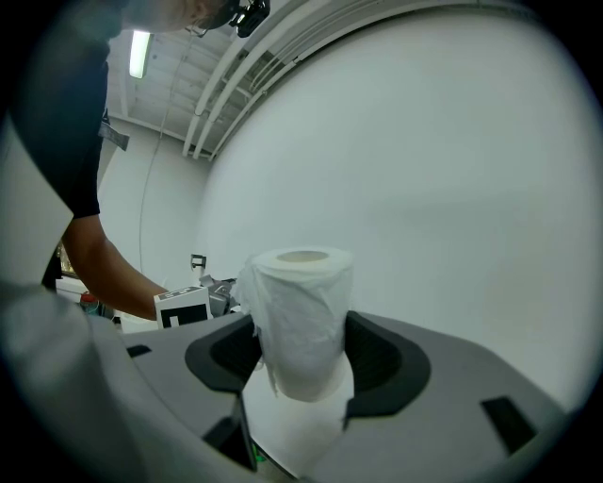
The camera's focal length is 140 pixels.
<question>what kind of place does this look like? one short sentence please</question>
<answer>it looks like an indoor room with plain white walls and exposed pipes along the ceiling.</answer>
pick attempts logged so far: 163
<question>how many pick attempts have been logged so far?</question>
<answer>163 pick attempts</answer>
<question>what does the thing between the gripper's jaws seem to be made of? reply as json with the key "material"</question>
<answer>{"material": "paper"}</answer>
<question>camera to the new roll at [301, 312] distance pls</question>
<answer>76 millimetres</answer>
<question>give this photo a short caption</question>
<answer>gripper holding a white roll</answer>
